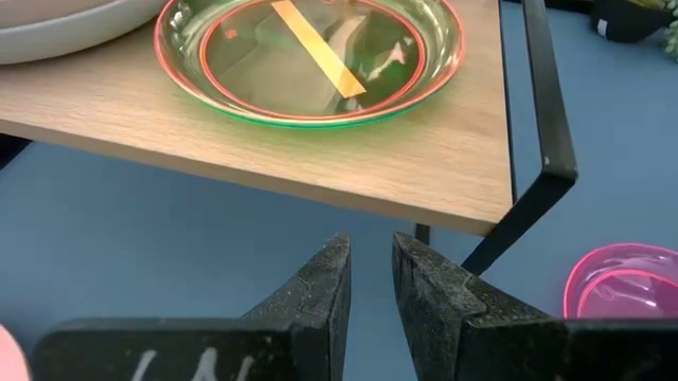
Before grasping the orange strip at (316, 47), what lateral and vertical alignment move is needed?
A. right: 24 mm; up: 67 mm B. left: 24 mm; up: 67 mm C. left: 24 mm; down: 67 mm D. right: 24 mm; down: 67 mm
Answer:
B. left: 24 mm; up: 67 mm
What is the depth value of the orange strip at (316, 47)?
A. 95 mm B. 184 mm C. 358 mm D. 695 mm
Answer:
B. 184 mm
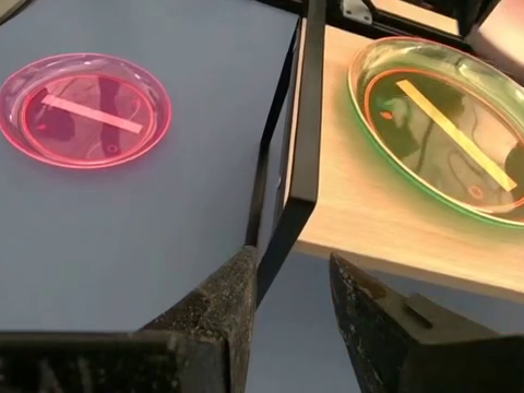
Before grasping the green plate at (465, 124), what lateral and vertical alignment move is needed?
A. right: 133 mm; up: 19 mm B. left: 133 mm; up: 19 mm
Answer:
A. right: 133 mm; up: 19 mm
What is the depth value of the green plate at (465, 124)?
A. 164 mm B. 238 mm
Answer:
B. 238 mm
